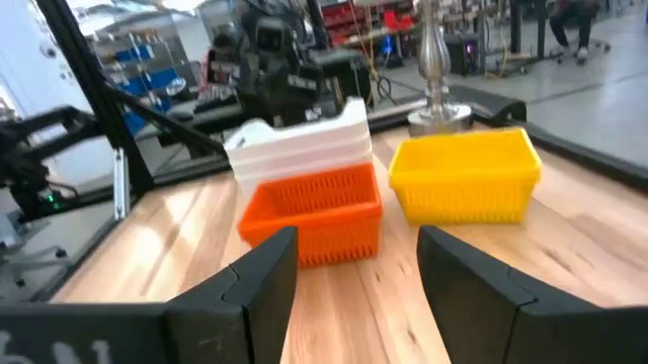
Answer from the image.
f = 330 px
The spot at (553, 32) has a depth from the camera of 391.9 cm.
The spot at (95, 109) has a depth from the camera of 65.3 cm.
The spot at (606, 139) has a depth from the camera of 203.2 cm.
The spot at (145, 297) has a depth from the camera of 38.6 cm.
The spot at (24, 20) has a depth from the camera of 297.3 cm.
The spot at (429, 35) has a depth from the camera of 60.4 cm.
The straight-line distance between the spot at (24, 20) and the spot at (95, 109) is 352.9 cm.
